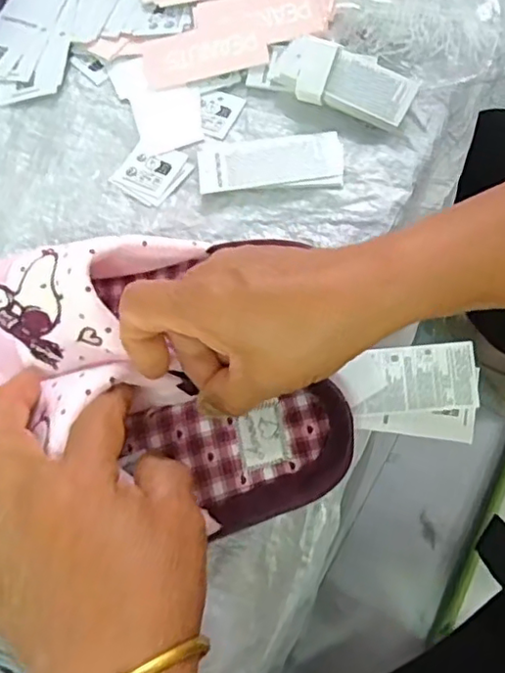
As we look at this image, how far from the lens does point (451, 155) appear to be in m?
0.46

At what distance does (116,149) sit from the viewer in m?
0.45

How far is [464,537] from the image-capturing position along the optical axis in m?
0.82

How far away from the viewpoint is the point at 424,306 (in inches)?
10.43

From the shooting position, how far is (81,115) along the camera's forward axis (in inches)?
18.25

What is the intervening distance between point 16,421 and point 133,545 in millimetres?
88

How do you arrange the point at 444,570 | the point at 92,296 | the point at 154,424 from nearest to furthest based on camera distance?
1. the point at 92,296
2. the point at 154,424
3. the point at 444,570

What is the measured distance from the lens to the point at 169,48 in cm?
46.8

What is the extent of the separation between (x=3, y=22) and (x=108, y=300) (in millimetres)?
280

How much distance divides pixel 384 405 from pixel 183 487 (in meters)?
0.12

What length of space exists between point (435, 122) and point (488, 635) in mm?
402

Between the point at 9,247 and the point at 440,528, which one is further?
the point at 440,528

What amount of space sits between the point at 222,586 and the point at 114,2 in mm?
439

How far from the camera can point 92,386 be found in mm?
317

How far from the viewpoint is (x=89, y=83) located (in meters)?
0.48

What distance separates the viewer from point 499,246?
26.3 cm

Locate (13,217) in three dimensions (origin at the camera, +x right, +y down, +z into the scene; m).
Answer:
(-0.158, -0.083, 0.436)

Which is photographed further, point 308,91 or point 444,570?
point 444,570

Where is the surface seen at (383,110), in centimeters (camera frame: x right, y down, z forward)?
(9.4, -16.2, 41.0)

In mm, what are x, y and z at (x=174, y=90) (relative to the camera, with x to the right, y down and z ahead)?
(-56, -187, 457)

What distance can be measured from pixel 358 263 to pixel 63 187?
25.9 cm

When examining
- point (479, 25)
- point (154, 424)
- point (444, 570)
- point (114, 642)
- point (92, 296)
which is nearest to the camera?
point (114, 642)

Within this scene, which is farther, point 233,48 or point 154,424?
point 233,48
